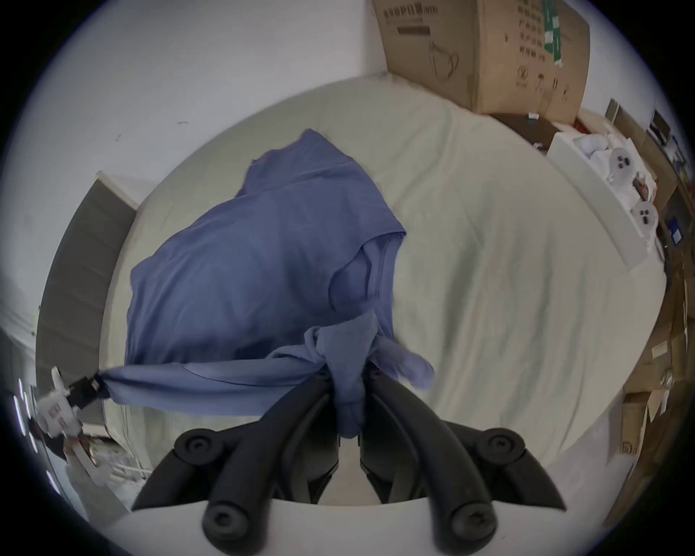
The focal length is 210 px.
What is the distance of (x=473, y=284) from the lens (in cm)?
19.0

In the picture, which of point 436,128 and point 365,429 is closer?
point 365,429

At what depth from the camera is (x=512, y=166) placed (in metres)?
0.238

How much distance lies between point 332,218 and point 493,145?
0.336m

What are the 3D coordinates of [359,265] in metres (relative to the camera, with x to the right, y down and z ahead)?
(0.014, -0.014, 0.227)

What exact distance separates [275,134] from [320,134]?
17.2 cm

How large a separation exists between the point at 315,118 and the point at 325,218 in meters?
0.379

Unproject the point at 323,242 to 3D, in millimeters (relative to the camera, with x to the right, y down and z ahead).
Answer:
(-30, -45, 252)

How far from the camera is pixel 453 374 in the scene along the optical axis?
163mm

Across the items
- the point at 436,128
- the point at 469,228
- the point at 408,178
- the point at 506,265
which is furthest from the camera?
the point at 436,128

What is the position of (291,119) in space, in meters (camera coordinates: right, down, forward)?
(-0.162, -0.465, 0.471)

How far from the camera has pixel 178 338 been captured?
26.0 cm

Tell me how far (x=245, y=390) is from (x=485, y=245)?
0.948 ft

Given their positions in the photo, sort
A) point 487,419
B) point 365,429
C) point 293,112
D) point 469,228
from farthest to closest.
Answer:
point 293,112 → point 469,228 → point 487,419 → point 365,429

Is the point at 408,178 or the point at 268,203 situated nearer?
the point at 408,178

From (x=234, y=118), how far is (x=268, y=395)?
1.039 metres

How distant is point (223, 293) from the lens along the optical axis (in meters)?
0.265

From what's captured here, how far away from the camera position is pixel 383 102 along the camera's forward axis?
15.93 inches

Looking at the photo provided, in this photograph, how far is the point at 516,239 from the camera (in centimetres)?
19.5

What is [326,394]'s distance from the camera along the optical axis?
77 millimetres

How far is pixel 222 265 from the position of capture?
289mm

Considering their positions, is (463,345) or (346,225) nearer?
(463,345)

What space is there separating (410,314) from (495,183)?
0.239 m
